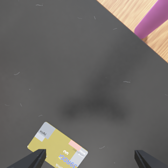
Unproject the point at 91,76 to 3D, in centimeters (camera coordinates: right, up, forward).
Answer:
(1.2, 1.2, 21.3)

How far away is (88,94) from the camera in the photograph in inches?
8.45

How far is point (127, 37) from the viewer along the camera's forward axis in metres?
0.20

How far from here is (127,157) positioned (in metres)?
0.21

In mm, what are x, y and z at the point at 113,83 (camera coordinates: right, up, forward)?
(46, 0, 211)

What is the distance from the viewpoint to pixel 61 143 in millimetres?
221

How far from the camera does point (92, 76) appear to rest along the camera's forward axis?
213 millimetres

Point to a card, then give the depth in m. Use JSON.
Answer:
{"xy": [57, 147], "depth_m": 0.222}

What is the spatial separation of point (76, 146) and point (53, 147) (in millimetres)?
38

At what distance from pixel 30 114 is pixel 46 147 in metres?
0.06

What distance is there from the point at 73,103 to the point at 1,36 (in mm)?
156

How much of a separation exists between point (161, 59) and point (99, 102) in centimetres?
11.6

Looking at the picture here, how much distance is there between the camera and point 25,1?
0.706 ft

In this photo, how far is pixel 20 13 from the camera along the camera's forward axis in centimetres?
21.7

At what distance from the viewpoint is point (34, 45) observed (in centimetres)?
21.8
